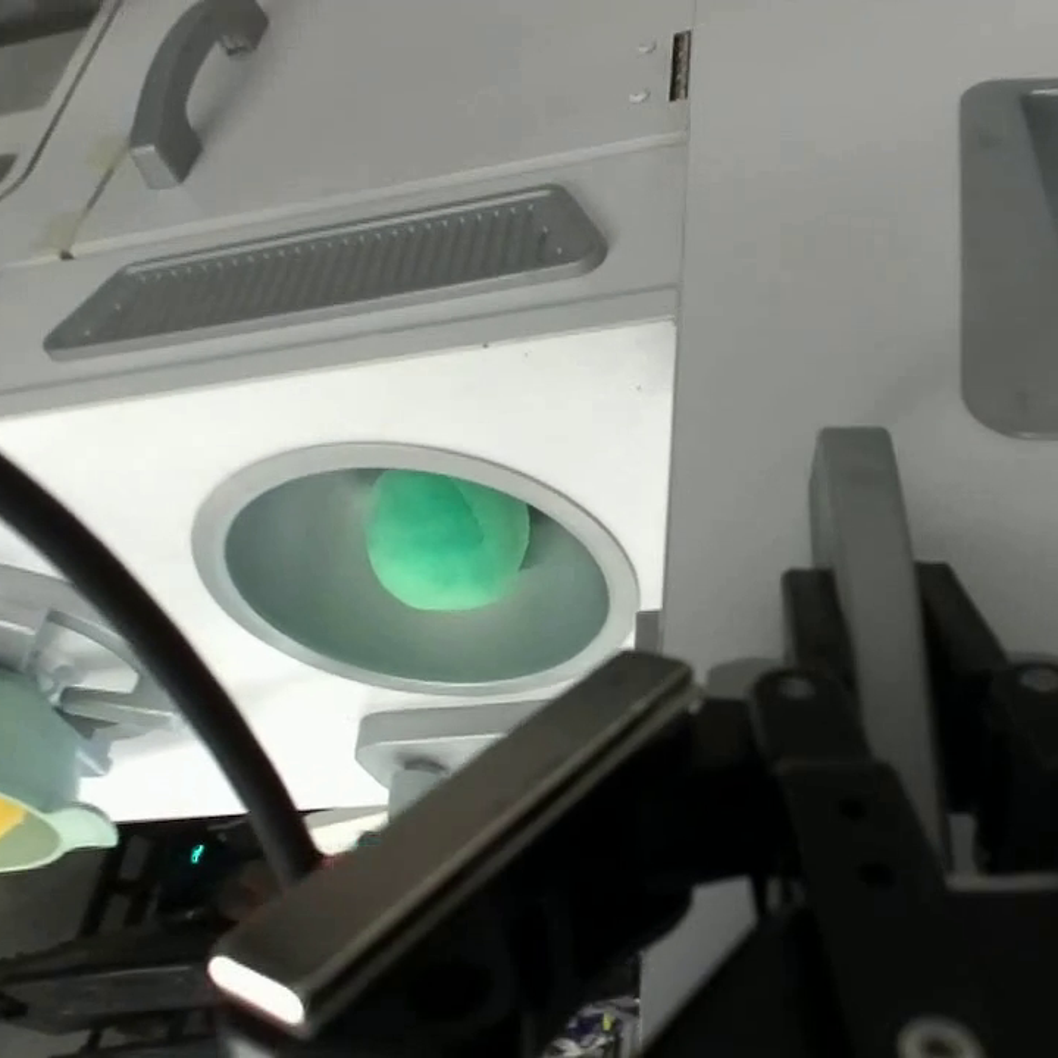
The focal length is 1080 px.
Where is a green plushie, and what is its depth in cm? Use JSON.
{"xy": [448, 541], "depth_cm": 40.6}
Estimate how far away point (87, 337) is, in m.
0.361
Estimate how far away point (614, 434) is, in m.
0.338
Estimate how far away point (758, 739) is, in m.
0.120
